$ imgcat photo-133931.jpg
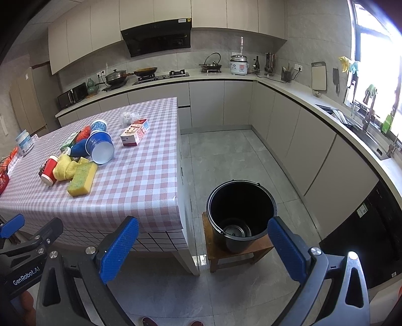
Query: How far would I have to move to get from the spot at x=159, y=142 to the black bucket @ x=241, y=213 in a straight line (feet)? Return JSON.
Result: {"result_ft": 1.6}
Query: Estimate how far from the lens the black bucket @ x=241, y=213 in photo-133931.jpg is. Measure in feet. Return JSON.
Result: {"result_ft": 2.2}
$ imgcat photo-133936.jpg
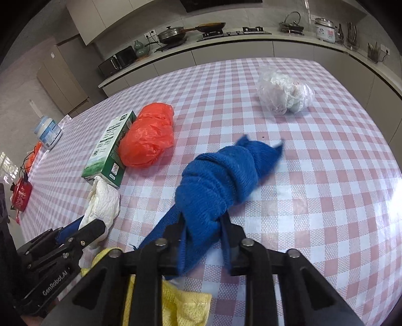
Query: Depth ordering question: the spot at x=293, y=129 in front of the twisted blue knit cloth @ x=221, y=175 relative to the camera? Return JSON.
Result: {"result": false}
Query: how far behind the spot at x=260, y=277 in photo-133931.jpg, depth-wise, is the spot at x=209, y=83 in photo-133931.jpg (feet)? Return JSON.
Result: {"result_ft": 2.7}
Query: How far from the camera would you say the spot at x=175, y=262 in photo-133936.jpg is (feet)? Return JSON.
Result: {"result_ft": 0.2}
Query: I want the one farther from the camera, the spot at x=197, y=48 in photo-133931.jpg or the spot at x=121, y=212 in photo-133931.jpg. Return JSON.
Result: {"result": "spot at x=197, y=48 in photo-133931.jpg"}
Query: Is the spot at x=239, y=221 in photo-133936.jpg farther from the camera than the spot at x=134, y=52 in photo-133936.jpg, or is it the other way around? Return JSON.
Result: {"result": "spot at x=134, y=52 in photo-133936.jpg"}
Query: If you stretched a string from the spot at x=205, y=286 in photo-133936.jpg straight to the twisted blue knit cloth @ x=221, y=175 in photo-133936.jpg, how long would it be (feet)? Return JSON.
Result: {"result_ft": 0.3}
